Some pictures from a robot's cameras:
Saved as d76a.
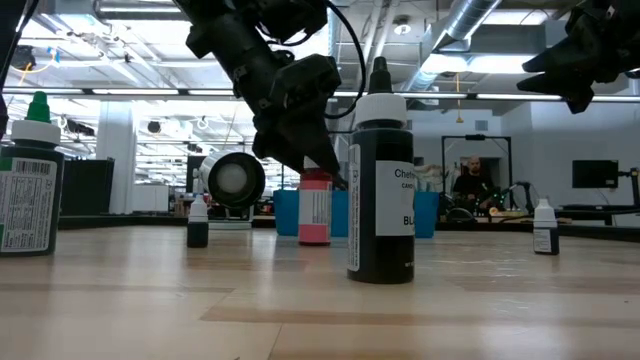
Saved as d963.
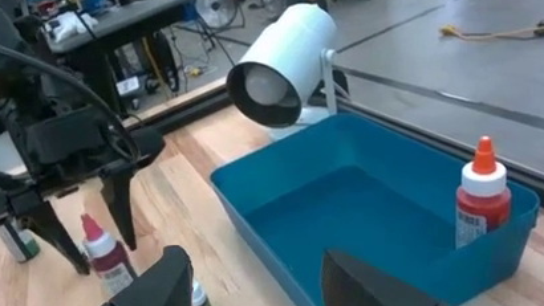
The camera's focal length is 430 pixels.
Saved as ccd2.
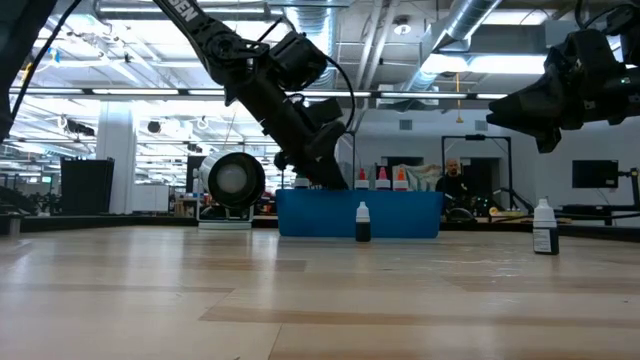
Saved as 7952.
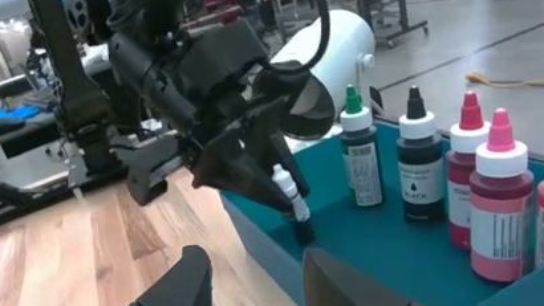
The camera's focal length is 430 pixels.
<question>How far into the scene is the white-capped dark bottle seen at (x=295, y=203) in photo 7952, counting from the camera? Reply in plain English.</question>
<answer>Roughly 35.2 centimeters.</answer>
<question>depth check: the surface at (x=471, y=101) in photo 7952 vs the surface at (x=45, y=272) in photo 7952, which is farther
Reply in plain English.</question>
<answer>The surface at (x=45, y=272) in photo 7952 sits farther back.</answer>
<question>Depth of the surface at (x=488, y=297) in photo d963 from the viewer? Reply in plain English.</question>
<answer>35.2 centimeters from the camera.</answer>
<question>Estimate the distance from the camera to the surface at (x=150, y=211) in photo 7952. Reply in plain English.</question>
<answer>I'd say 56.3 centimeters.</answer>
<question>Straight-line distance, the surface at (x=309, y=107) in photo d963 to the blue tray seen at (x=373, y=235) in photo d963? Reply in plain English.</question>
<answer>It comes to 28.1 centimeters.</answer>
